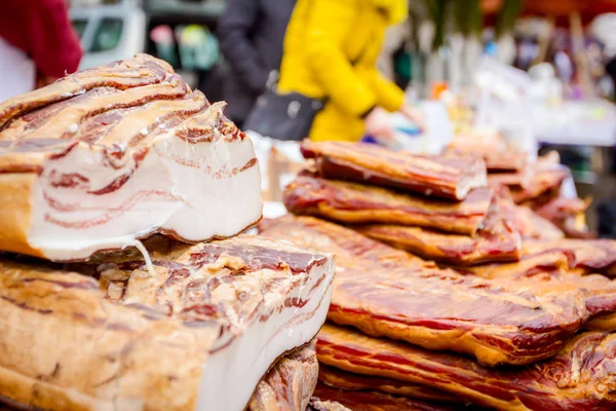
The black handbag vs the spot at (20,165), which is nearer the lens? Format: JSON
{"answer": "spot at (20,165)"}
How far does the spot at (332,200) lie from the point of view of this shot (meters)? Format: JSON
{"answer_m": 2.10}
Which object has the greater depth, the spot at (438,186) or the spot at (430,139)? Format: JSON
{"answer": "spot at (430,139)"}
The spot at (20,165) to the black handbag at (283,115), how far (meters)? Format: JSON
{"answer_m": 1.97}
